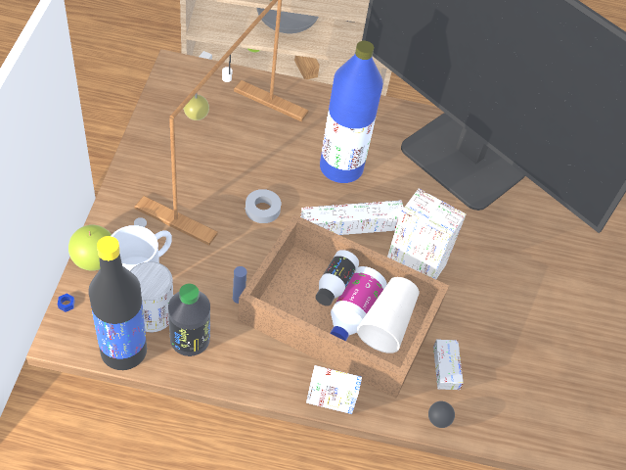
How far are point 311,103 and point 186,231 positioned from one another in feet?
1.391

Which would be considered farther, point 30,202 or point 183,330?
point 30,202

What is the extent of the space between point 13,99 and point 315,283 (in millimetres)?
686

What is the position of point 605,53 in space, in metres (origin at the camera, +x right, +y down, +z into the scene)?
(0.460, -0.285, 1.375)

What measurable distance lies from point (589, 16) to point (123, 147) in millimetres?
886

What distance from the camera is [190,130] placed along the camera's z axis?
1748 mm

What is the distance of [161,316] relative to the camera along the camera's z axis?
1441 millimetres

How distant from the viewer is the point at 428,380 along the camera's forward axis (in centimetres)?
147.4

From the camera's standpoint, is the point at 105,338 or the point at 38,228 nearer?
the point at 105,338

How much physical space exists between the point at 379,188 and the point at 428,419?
1.591ft

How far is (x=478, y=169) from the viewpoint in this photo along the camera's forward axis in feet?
5.749

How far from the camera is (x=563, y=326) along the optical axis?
156.5 centimetres

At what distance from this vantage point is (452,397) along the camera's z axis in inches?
57.50

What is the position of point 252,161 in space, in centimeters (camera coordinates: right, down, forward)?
(-11.8, -14.5, 171.9)

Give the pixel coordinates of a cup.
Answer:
[389,316]

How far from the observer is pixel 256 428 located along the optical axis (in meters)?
2.036

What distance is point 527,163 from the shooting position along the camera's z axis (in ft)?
5.360
